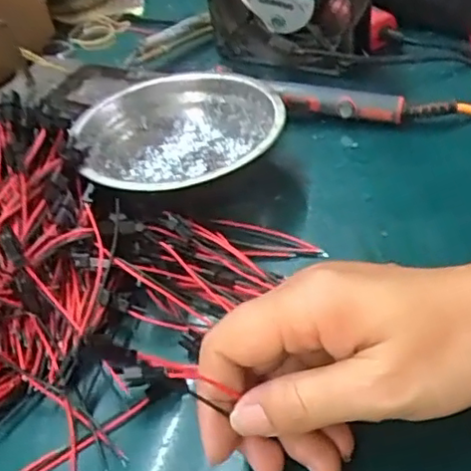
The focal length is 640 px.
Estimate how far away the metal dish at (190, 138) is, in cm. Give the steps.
Edges: (81, 164), (286, 112)
True span ≈ 13.2 cm
Apparent span = √((286 − 81)² + (164 − 112)²) = 211 px
Depth = focal length × true span ÷ apparent span = 640 × 13.2 ÷ 211 = 40.0 cm
